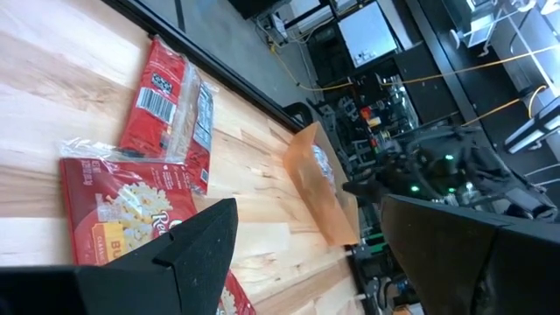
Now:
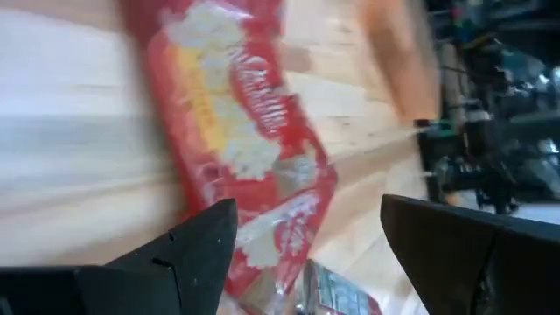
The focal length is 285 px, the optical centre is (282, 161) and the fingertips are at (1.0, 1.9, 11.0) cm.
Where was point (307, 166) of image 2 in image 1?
[224, 311]
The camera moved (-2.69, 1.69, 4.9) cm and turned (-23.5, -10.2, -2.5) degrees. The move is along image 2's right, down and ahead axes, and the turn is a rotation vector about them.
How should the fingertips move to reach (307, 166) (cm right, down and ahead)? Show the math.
Same point in image 1: (224, 311)
Lens distortion: small
Without the rotation = (224, 311) rotated by (23.5, 10.2, 2.5) degrees = (276, 179)
Parallax in x = 276 - 307 = -31 px
Pixels from centre = 276 - 282 = -6 px
Depth = (focal length * move right - pixels from centre * move ahead) / parallax = (285 * (-2.69) - (-6) * 4.9) / (-31) = (-766.65 - (-29.4)) / (-31) = -737.25 / (-31) = 23.8 cm
Right of the camera = (x - centre x) * depth / focal length = (307 - 282) * 23.8 / 285 = 2.1 cm
Down from the camera = (y - centre y) * depth / focal length = (166 - 161) * 23.8 / 285 = 0.4 cm
Offset = (right, down, depth) - fingertips = (2.1, 0.4, 23.8) - (1.0, 1.9, 11.0) = (1.1, -1.5, 12.8) cm
Is that point where the fingertips would close? no
